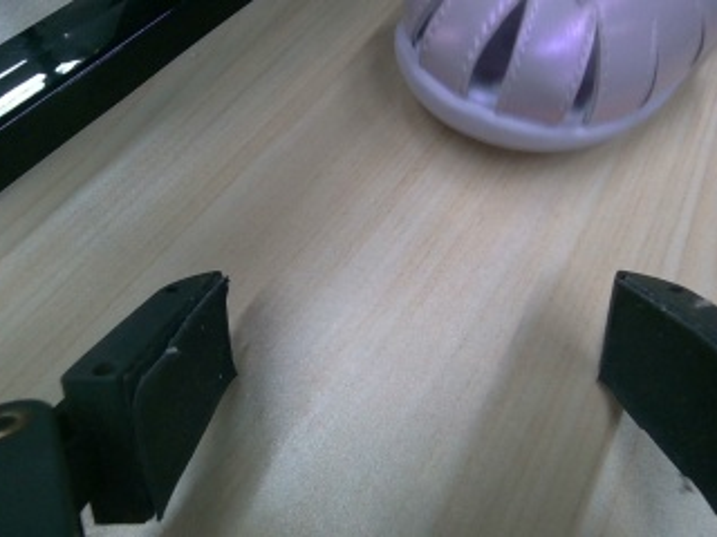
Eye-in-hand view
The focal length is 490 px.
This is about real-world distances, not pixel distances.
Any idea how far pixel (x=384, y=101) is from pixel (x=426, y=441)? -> 94 mm
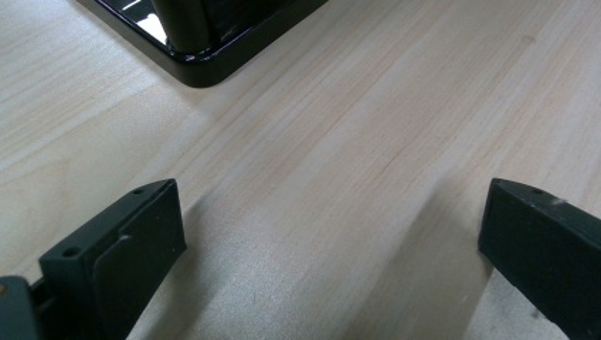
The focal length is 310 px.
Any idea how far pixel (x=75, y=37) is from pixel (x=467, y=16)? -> 181 mm
